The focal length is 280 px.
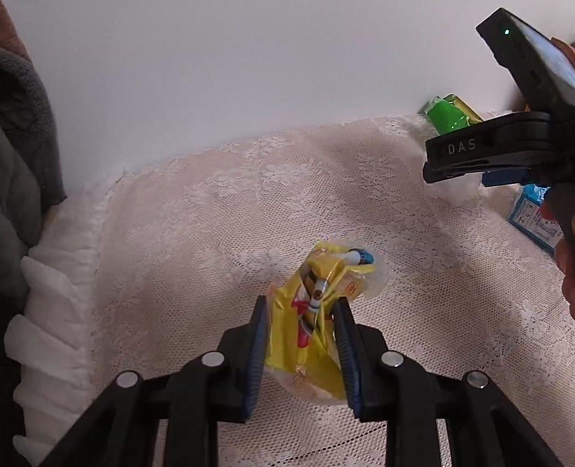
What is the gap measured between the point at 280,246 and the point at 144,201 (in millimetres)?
145

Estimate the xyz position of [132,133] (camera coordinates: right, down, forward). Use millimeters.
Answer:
(-164, -106, 254)

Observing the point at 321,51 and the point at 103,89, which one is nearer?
the point at 103,89

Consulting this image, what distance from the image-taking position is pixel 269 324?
0.108m

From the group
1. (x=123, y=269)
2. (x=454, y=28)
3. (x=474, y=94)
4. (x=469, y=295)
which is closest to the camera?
(x=469, y=295)

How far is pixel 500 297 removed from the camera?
6.88 inches

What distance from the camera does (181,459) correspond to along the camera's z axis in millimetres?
40

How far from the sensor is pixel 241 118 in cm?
28.4

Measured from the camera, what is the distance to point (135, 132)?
254 mm

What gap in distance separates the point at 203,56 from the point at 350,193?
0.189 m

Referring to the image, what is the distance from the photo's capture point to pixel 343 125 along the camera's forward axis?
31.1cm

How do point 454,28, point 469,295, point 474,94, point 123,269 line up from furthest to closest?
point 474,94, point 454,28, point 123,269, point 469,295

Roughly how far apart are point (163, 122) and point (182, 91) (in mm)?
39

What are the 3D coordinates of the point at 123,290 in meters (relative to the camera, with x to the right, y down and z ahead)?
(-0.129, 0.044, 0.193)

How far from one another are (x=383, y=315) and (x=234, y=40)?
26.4cm

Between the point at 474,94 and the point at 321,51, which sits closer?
the point at 321,51

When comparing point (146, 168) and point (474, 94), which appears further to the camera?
point (474, 94)

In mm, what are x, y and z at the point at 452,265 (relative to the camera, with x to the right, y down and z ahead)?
(130, 25, 195)

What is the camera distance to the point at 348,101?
0.299m

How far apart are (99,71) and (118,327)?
227 mm

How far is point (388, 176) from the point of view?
0.843ft

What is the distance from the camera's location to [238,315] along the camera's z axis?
7.15 inches

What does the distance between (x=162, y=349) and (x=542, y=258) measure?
0.339 m
